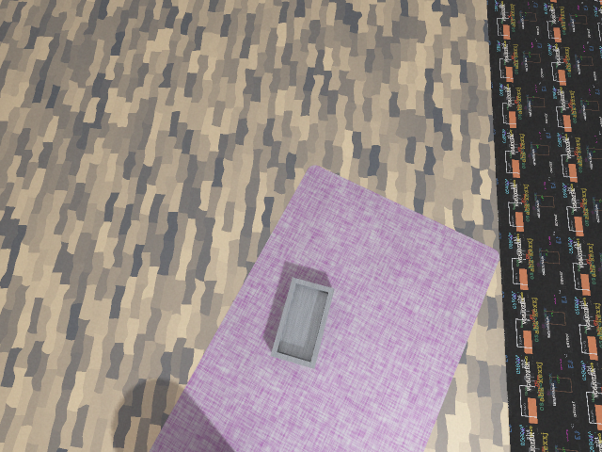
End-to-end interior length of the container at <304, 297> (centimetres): 7.5 cm
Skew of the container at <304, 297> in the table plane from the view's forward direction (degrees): 20 degrees
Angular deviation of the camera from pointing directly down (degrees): 16 degrees
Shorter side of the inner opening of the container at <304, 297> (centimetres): 3.7 cm
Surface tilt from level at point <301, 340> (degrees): 0 degrees
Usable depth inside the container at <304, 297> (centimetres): 1.8 cm
